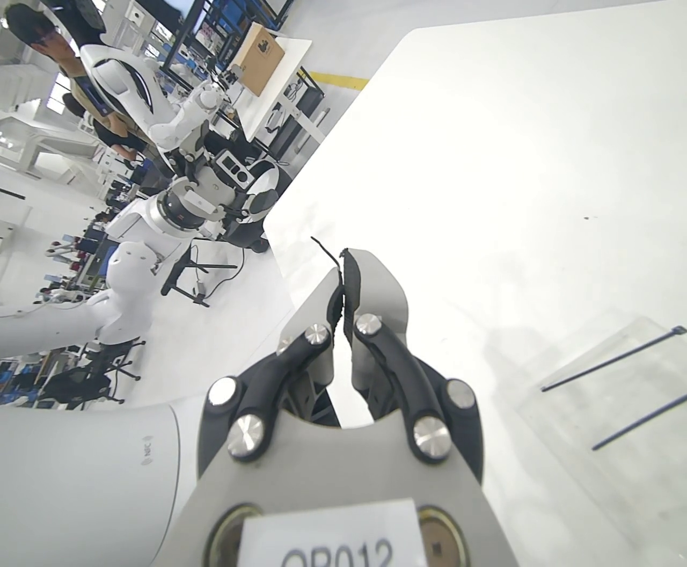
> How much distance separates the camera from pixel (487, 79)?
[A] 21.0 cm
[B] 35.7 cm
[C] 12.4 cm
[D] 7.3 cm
[B] 35.7 cm
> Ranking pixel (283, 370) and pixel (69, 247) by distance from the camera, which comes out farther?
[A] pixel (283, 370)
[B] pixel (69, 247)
[B] pixel (69, 247)
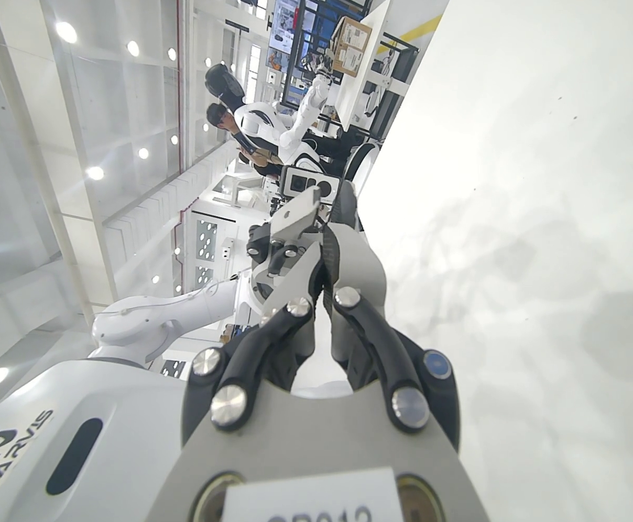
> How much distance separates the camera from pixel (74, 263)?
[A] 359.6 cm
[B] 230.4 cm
[A] 359.6 cm
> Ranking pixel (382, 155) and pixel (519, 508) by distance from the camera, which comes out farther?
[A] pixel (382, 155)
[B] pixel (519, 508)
[A] pixel (382, 155)
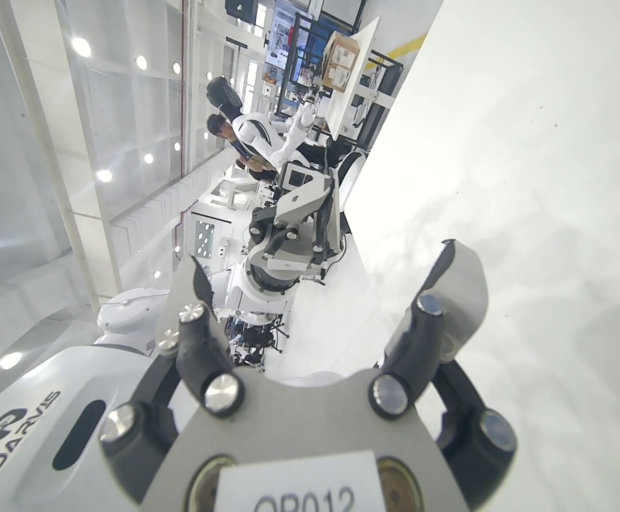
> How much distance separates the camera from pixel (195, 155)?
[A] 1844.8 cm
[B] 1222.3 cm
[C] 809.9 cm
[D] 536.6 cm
[D] 536.6 cm
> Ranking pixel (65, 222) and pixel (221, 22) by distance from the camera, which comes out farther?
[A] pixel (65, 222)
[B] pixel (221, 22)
[B] pixel (221, 22)
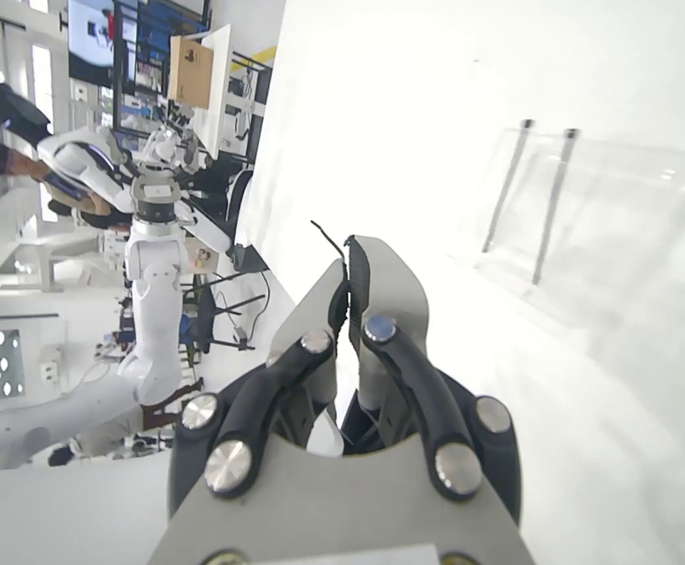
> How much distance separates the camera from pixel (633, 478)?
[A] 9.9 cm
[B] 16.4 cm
[B] 16.4 cm
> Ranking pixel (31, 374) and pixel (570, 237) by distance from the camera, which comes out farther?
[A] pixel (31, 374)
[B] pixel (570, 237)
[A] pixel (31, 374)
